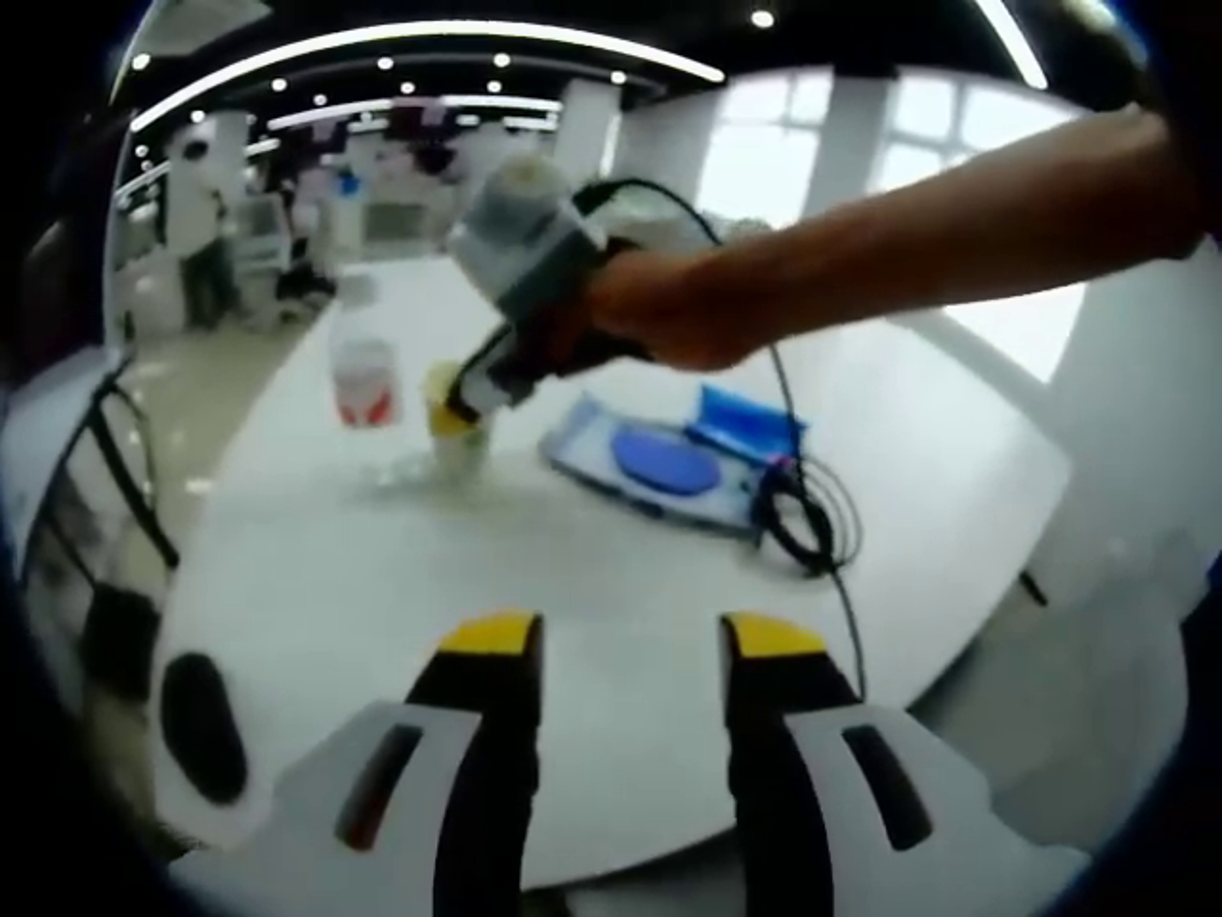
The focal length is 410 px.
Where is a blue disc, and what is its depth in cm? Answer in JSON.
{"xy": [659, 459], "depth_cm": 38.5}
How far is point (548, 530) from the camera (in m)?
0.304
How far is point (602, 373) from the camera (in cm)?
53.1
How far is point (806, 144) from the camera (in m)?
2.544
